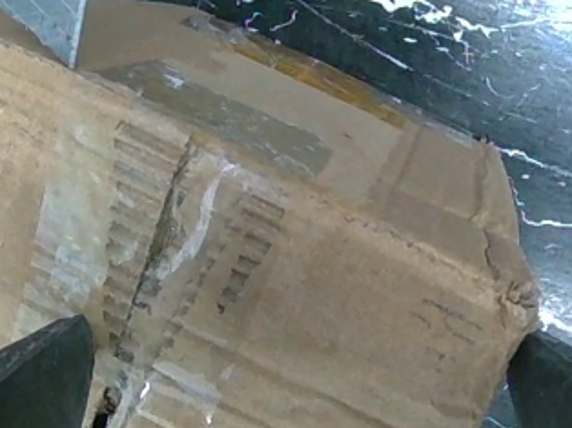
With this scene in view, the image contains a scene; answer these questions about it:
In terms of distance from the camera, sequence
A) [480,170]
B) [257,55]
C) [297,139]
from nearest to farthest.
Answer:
1. [297,139]
2. [480,170]
3. [257,55]

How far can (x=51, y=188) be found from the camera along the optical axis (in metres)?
0.14

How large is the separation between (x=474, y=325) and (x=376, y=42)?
19.1 cm

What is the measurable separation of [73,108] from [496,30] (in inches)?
8.08

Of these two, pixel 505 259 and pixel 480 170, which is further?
pixel 480 170

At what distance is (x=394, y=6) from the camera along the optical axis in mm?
293

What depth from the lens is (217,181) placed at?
5.09 inches

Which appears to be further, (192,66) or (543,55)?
(543,55)

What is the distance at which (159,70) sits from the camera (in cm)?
16.4

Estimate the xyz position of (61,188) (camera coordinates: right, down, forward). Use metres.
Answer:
(-0.042, -0.005, 0.135)

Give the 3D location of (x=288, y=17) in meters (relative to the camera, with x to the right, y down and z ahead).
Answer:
(0.001, -0.083, 0.303)

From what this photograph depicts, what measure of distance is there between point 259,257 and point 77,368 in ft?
0.14

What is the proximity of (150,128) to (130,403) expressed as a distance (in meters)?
0.06

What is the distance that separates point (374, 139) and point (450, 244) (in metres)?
0.07

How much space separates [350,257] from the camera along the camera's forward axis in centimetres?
12.9

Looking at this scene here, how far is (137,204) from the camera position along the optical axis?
13.3 centimetres

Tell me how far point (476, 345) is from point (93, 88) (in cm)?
8.5

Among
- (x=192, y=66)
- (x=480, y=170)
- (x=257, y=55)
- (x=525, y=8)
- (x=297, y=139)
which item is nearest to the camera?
(x=297, y=139)

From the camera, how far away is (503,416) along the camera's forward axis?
1.064 feet

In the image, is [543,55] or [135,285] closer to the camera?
[135,285]

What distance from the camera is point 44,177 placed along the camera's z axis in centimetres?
13.5

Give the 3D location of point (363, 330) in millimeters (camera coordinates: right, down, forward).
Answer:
(15, 22, 132)

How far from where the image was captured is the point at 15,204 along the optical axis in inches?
5.44
